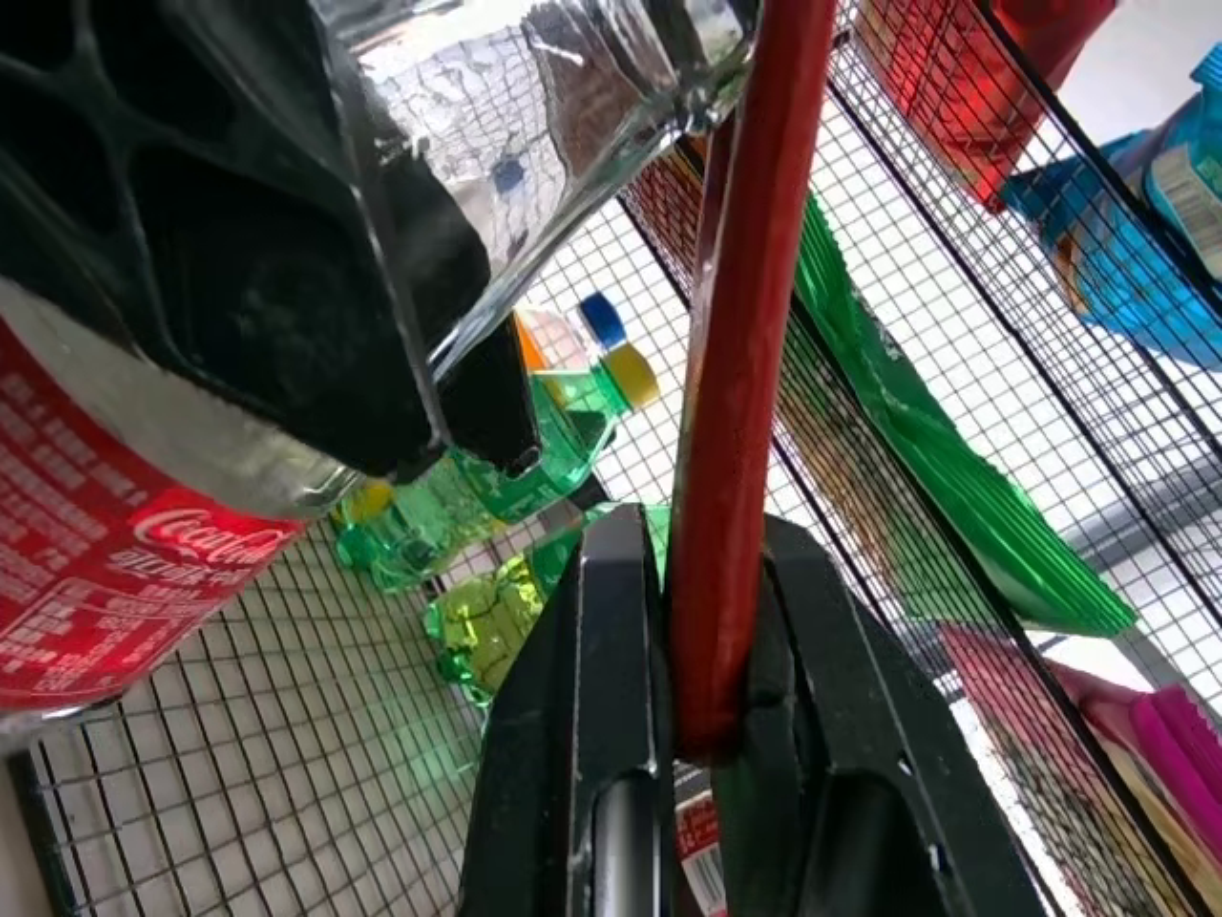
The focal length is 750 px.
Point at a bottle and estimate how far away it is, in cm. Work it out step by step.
Location: (464, 501)
Opposite edges: (358, 567), (648, 366)
Size in the image = √((648 - 358)² + (567 - 366)²) = 353 px
True size ≈ 15.9 cm
Distance from the camera = focal length × true size / size in the image = 750 × 15.9 / 353 = 33.8 cm
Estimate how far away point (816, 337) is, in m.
0.216
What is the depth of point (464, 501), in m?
0.326
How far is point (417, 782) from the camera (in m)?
0.287
